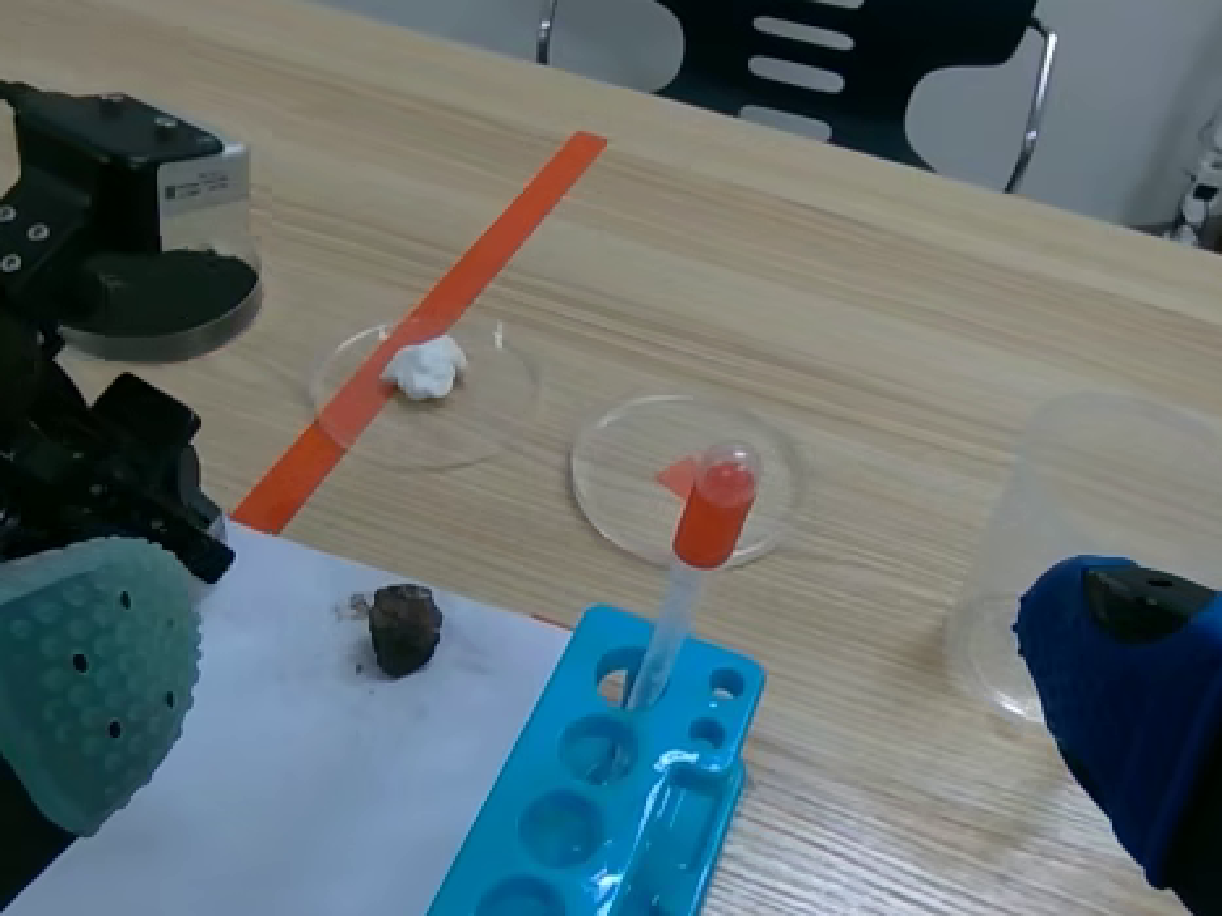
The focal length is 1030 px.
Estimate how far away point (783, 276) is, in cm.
50.3
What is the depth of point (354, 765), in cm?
30.9
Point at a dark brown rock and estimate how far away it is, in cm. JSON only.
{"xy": [404, 616], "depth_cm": 32.2}
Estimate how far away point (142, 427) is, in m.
0.278
